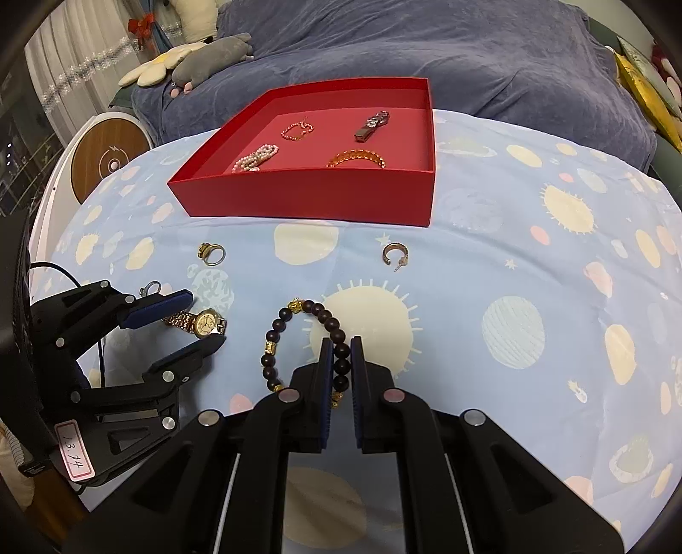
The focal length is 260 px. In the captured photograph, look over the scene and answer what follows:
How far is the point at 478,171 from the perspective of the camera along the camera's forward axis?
213 millimetres

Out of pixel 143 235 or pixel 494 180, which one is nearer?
pixel 494 180

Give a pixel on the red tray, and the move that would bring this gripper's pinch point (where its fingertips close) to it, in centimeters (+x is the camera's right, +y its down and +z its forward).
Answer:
[323,200], offset (-1.4, -9.2, 5.7)

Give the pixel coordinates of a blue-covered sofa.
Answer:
[426, 46]

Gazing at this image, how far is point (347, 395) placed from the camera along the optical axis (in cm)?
13.0

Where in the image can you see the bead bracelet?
[298, 345]

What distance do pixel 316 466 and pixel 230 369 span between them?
0.08 meters

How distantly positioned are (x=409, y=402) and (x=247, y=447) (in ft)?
0.16

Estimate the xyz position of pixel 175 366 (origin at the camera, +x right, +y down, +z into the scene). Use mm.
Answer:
(-96, 52, 124)

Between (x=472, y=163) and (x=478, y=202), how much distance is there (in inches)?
2.41

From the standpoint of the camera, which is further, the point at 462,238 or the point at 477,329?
the point at 462,238

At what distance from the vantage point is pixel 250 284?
0.18 meters

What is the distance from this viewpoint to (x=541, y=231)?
0.548 feet

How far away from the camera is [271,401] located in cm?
7.3

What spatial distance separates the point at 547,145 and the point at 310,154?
1.048 ft

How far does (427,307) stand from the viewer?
152mm

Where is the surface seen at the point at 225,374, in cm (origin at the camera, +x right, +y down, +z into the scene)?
(-7.3, 6.2, 14.6)

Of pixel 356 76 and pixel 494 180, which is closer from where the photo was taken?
pixel 494 180

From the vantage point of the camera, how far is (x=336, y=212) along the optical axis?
0.19 metres

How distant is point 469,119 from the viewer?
27.8 centimetres
